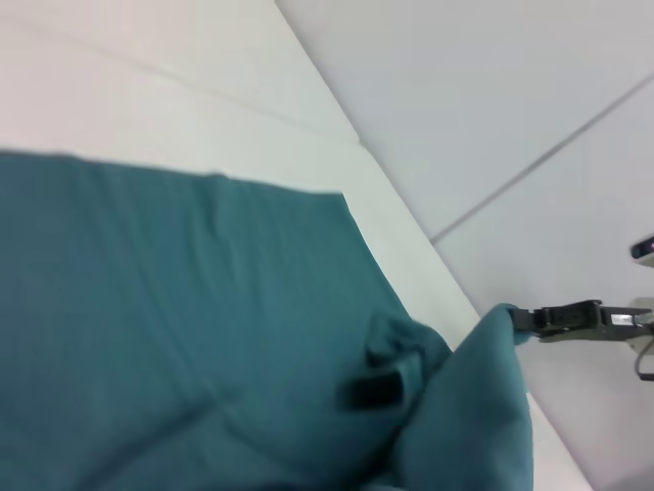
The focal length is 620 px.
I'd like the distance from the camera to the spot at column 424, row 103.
36.5 in
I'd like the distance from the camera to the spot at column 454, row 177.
35.8 in
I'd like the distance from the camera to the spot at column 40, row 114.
15.6 in
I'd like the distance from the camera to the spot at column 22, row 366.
11.0 in
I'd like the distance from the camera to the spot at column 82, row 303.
13.1 in
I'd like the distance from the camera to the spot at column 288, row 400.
16.4 in
